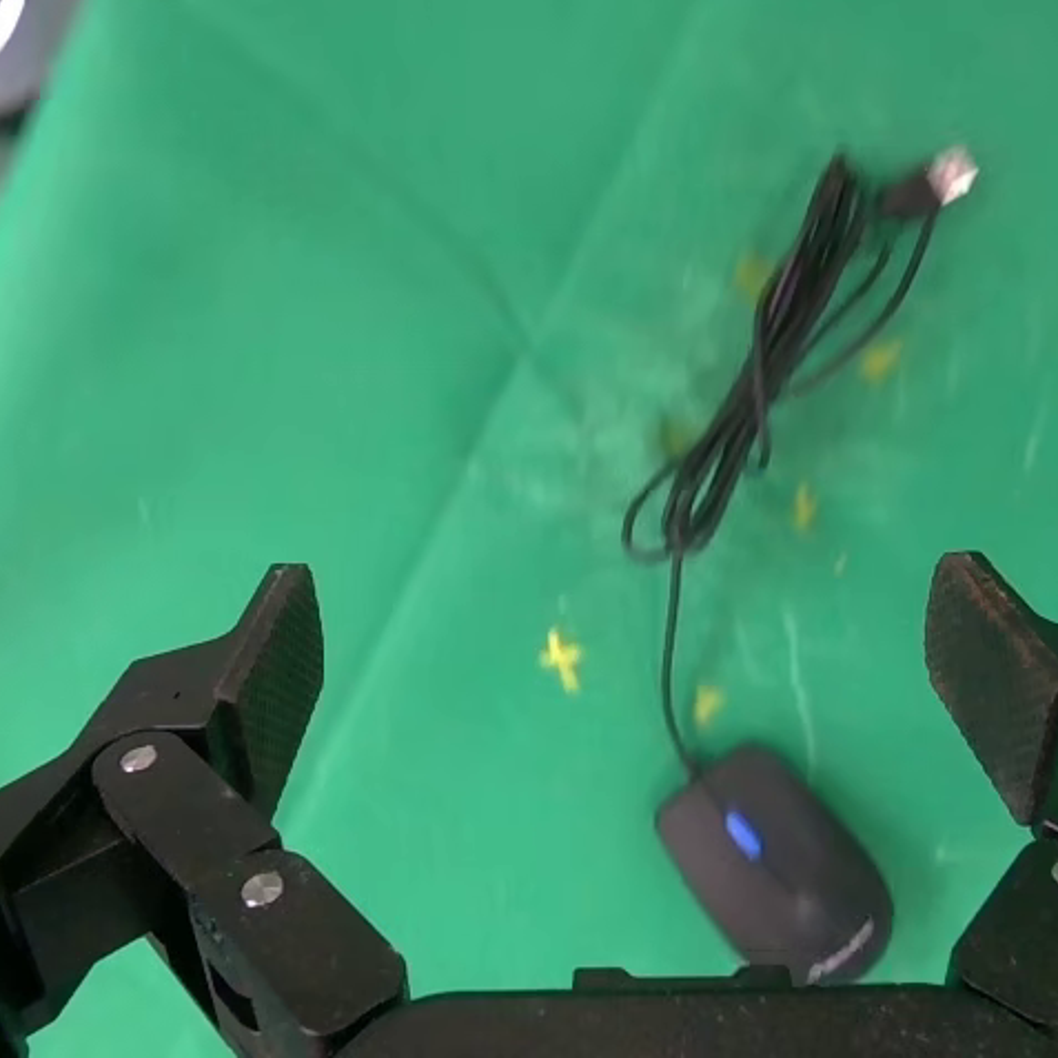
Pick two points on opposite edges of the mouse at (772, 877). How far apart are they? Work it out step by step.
Physical span ≈ 5.9 cm
Edge pixels: (716, 927), (836, 821)
Span in pixels = sqrt((836 - 716)^2 + (927 - 821)^2) = 160 px
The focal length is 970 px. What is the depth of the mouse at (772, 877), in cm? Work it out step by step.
Distance = focal length * physical span / span in pixels = 970 * 5.9 / 160 = 35.8 cm
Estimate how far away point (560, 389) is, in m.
0.313
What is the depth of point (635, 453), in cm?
32.2
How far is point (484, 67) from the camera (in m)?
0.286
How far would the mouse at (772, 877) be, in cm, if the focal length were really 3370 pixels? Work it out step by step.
Distance = focal length * physical span / span in pixels = 3370 * 5.9 / 160 = 124.3 cm
